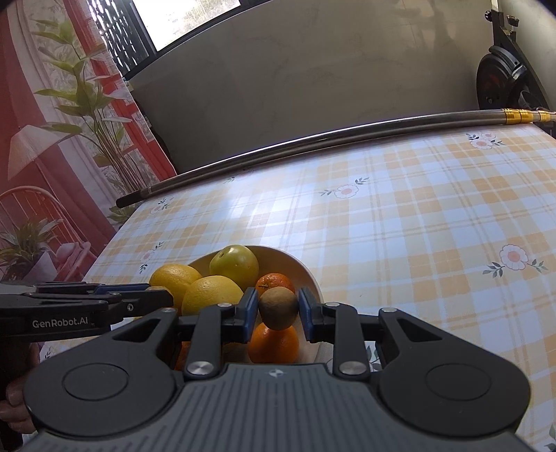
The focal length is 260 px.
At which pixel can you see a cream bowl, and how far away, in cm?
(303, 271), 21.2 cm

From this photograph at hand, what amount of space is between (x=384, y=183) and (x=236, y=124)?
134.5cm

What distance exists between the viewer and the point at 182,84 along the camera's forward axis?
1.332 m

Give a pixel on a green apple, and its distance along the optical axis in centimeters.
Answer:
[235,265], 22.6 centimeters

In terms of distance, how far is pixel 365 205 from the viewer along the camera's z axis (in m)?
0.287

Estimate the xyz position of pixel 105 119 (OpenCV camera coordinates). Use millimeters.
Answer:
(-647, -418, 764)

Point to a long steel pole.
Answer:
(348,137)

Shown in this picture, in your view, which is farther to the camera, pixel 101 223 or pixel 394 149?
pixel 101 223

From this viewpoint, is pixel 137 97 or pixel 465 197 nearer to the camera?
pixel 465 197

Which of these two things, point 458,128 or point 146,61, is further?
point 146,61

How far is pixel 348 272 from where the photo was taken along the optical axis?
0.226 metres

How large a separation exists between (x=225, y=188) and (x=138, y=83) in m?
1.513

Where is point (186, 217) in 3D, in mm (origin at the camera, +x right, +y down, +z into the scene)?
(-157, -21, 439)

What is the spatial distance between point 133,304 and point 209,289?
0.058m

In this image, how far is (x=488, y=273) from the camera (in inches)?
6.26

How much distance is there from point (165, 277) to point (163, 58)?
5.215ft

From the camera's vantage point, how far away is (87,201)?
0.733 metres

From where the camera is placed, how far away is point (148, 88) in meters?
1.370

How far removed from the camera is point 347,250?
0.247 meters

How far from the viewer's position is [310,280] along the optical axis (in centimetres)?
20.0
